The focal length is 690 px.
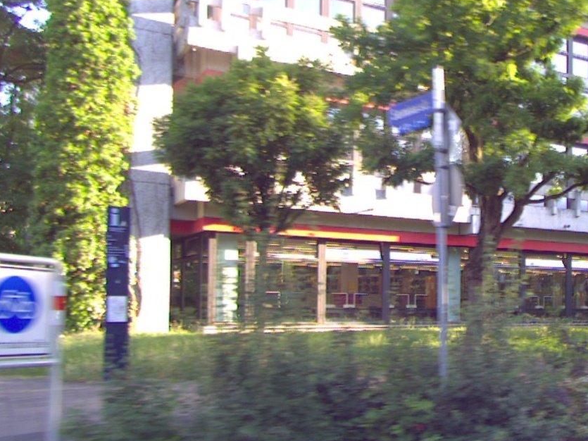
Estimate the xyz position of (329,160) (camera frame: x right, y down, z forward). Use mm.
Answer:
(737, -1132, 14023)

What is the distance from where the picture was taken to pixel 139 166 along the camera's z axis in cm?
2080

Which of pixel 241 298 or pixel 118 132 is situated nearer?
pixel 241 298

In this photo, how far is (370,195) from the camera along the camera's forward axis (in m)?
22.3

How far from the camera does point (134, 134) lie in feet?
68.4

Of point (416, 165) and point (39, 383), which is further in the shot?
point (416, 165)

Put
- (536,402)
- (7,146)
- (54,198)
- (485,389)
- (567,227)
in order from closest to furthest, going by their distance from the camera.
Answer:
(485,389), (536,402), (54,198), (567,227), (7,146)

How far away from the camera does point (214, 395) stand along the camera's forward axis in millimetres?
6315

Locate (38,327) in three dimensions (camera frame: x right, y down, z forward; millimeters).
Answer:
(-1770, 734, 5158)

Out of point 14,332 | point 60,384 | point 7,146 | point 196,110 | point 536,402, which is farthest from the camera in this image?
point 7,146

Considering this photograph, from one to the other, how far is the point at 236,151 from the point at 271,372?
5.69 meters

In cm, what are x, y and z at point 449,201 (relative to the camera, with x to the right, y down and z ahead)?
(146, -18, 639)

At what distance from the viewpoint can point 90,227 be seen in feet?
63.9

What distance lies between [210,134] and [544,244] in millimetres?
18246

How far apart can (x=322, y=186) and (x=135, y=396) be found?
7.02 m

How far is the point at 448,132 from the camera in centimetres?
647

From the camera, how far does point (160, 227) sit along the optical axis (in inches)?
822

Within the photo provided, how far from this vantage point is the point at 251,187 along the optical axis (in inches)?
499

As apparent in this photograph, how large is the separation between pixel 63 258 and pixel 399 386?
14.4m

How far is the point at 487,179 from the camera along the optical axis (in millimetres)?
13126

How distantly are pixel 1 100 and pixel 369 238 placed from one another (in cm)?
2406

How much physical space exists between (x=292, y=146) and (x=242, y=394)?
6.41 meters
